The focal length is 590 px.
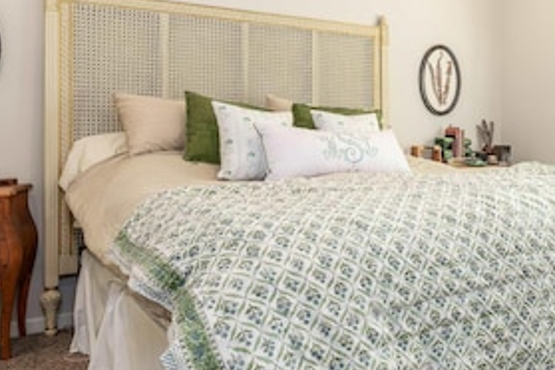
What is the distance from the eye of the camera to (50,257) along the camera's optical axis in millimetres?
3259

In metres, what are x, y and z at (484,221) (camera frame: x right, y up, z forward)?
(0.62, -0.11, 1.68)

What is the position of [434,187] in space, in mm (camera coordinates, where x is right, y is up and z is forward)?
(532, -11, 1925)

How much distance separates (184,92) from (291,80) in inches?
26.6

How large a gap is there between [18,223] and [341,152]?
4.86 feet

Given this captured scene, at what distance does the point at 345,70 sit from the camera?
155 inches

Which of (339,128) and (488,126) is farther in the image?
(488,126)

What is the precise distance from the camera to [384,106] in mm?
4070

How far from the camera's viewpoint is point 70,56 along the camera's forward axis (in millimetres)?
3246

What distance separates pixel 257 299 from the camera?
4.51 ft

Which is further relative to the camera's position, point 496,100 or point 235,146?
point 496,100

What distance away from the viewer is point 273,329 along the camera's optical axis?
135 centimetres

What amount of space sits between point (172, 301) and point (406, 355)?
23.5 inches

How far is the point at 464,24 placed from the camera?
14.4 ft

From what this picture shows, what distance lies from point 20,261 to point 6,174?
0.52m

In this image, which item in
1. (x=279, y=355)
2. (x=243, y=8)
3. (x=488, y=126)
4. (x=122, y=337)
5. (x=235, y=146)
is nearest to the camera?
(x=279, y=355)

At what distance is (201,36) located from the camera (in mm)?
3517

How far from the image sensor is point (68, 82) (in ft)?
10.7

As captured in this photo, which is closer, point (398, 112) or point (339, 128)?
point (339, 128)

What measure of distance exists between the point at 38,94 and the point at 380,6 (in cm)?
221

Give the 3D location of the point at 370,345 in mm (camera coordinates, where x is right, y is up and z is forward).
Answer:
(229, -375, 1411)

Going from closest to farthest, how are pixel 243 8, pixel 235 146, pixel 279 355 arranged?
pixel 279 355 → pixel 235 146 → pixel 243 8

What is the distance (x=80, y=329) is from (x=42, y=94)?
3.86ft
